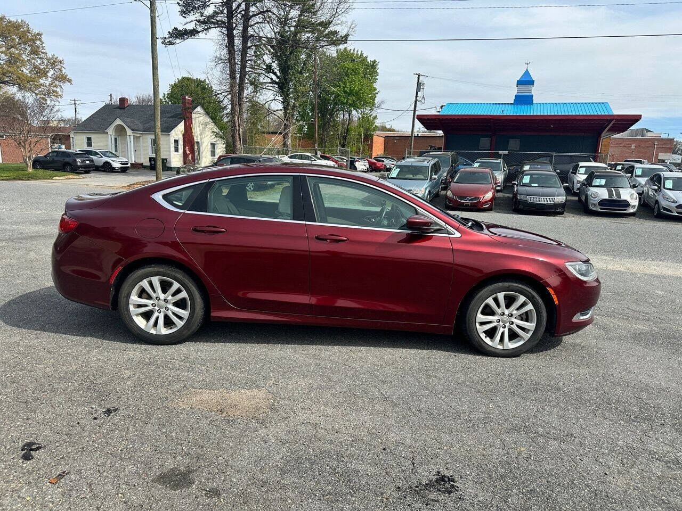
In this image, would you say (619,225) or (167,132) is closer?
(619,225)

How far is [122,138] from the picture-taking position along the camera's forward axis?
43.9 metres

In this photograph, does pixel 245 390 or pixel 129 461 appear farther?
pixel 245 390

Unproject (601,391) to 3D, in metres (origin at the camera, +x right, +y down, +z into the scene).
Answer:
(2.03, 1.06, 3.78)

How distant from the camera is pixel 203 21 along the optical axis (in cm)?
2853

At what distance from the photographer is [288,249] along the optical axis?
13.7 feet

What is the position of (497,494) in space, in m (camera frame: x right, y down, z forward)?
(0.83, 1.27, 2.58)

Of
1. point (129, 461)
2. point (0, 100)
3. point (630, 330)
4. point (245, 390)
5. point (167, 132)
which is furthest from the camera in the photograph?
point (167, 132)

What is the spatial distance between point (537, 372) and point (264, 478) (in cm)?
254

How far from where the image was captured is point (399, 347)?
4.48 metres

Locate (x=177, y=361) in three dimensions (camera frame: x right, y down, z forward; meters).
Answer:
(-1.36, 0.88, 4.02)

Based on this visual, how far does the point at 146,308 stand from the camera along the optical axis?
4.27 meters

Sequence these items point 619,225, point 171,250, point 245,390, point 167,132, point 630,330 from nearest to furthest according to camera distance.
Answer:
point 245,390
point 171,250
point 630,330
point 619,225
point 167,132

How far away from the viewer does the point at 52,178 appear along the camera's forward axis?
2747 centimetres

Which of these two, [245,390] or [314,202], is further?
[314,202]

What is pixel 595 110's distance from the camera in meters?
34.0

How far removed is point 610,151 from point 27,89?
71.7 meters

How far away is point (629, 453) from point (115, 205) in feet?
14.4

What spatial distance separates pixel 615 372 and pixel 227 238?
3516 mm

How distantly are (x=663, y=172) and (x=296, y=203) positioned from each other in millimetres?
18798

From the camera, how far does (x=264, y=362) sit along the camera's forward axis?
405cm

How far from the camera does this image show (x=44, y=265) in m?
6.97

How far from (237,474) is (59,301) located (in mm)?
3830
